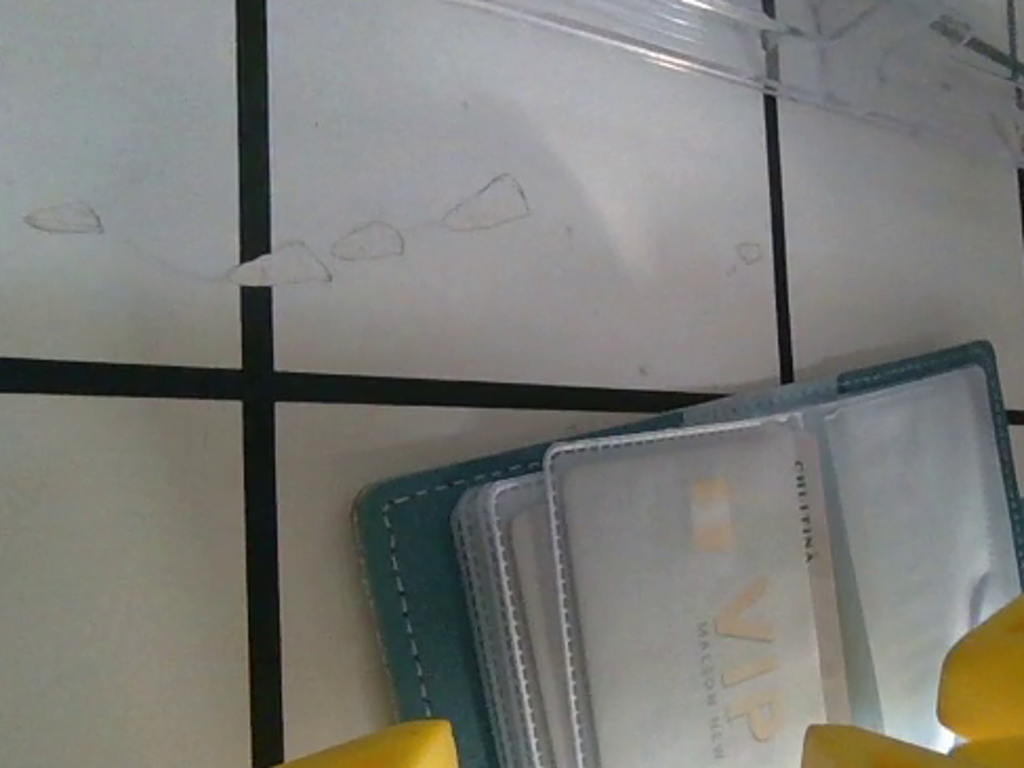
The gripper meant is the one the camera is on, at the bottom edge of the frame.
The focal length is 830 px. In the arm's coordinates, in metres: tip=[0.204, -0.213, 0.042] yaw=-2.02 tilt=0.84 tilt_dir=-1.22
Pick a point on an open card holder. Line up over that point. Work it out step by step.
Open card holder: at (419, 649)
Where the gripper would land: (500, 722)
Gap right in the image ≈ -0.011 m
Gap up in the image ≈ 0.010 m
Image right, in the arm's axes = (cos(yaw), sin(yaw)) = (cos(-2.02), sin(-2.02)) = (-0.434, -0.901)
Image up, in the arm's axes = (-sin(yaw), cos(yaw)) = (0.901, -0.434)
Move = gap right * image right + gap up * image up = -0.011 * (-0.434, -0.901) + 0.010 * (0.901, -0.434) = (0.014, 0.006) m
Goal = tip + move = (0.204, -0.213) + (0.014, 0.006) = (0.218, -0.207) m
Length of the move = sqrt(0.014^2 + 0.006^2) = 0.015 m
Already lined up (within 0.02 m)? 0.015 < 0.02, so yes
